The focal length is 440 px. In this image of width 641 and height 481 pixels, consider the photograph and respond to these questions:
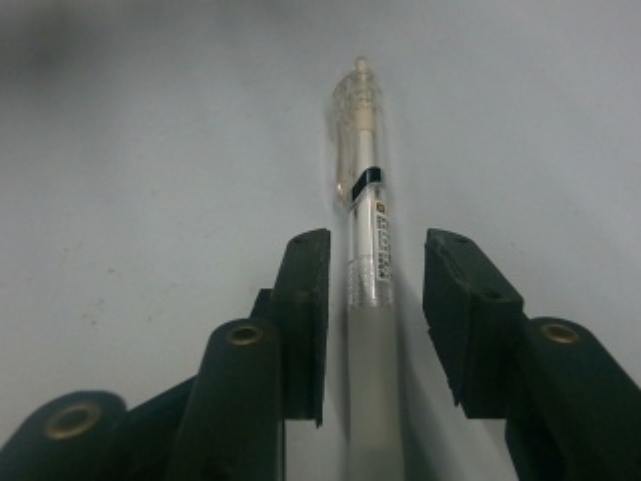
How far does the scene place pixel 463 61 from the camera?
16.6 cm

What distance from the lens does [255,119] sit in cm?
15.9

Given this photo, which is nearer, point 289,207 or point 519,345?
point 519,345

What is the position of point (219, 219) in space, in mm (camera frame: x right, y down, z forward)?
(-31, -7, 137)

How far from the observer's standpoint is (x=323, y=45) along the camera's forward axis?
179 millimetres

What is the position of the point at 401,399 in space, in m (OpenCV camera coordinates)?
(0.019, 0.036, 0.098)

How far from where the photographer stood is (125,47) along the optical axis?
0.189 metres

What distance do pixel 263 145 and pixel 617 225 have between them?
11.4 cm

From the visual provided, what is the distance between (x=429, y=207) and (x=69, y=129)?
0.135 m

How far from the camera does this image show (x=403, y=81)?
16.3 cm

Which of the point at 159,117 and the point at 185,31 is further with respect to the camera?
the point at 185,31

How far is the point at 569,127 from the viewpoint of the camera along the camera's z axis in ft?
0.472

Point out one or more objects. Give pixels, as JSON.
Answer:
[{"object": "clear plastic pen", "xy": [363, 201]}]

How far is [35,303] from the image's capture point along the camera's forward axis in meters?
0.128

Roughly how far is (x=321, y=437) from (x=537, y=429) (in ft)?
0.172

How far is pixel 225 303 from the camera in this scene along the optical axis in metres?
0.122

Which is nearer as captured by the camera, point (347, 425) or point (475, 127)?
point (347, 425)

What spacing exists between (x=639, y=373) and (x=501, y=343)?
5.9cm
